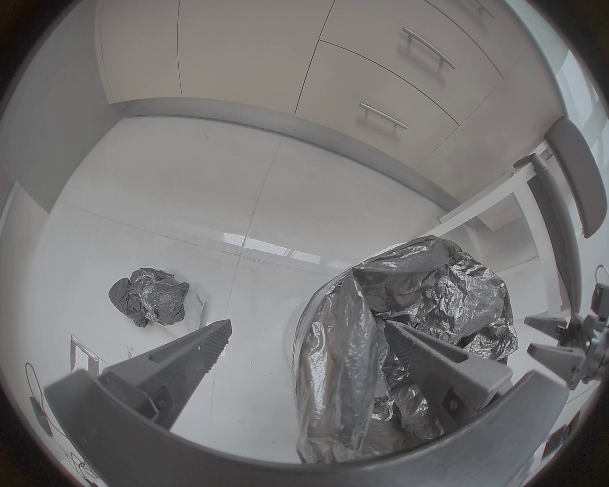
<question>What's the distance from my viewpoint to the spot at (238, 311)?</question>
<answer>29.0 cm</answer>
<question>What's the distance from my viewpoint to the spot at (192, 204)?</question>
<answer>33.9 cm</answer>
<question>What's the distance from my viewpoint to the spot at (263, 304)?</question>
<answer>30.9 cm</answer>
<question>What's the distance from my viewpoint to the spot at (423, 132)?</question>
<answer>36.6 cm</answer>
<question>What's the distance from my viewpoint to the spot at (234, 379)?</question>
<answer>23.9 cm</answer>
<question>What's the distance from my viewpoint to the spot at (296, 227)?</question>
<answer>39.4 cm</answer>
